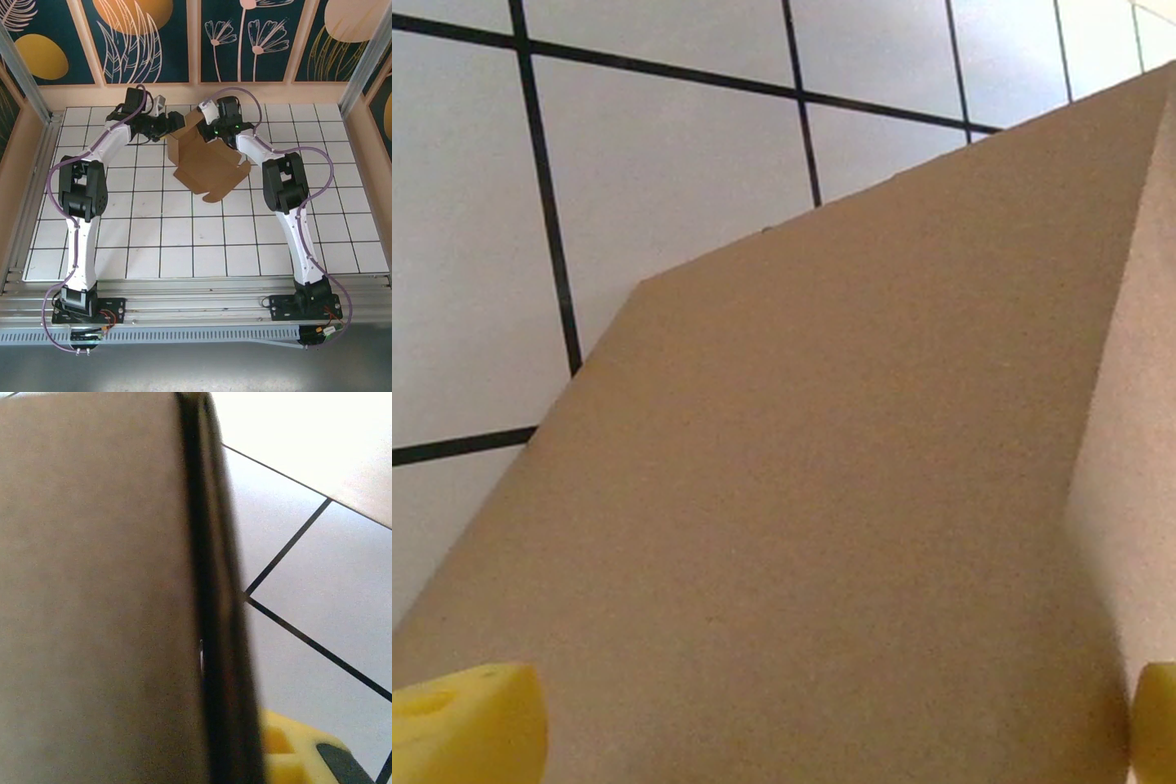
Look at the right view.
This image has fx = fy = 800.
wrist-cam TCP alignment to the paper box located at (847,529) ... right 2 millimeters / up 13 millimeters
gripper advance to level with the paper box located at (847,529) ... 17 millimeters
